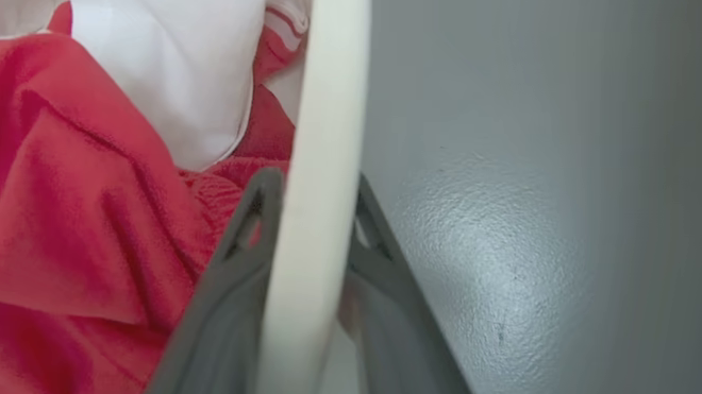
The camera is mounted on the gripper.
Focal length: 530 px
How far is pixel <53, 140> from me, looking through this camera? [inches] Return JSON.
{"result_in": 5.4}

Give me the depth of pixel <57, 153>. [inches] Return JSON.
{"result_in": 5.4}

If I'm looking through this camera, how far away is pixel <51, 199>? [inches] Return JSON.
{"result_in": 5.4}

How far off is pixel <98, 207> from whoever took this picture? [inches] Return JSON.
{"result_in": 5.4}

